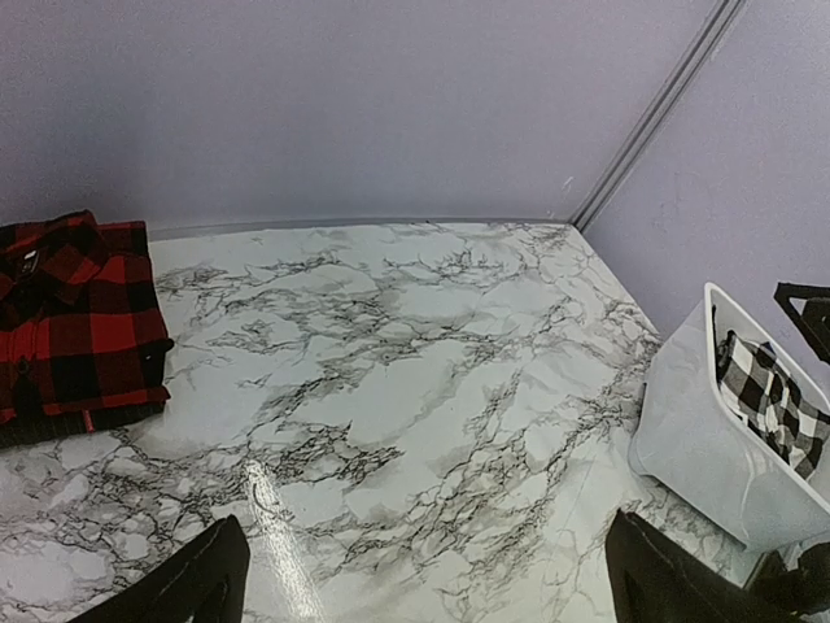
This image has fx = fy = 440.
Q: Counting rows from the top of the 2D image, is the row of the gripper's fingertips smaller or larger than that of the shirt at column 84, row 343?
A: larger
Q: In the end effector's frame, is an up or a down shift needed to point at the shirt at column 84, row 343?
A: down
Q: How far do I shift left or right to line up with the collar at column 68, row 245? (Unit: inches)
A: 12.8 inches to the left
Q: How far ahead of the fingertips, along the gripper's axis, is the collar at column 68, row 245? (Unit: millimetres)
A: 241 millimetres
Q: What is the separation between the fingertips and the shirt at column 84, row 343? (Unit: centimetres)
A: 33.2 centimetres
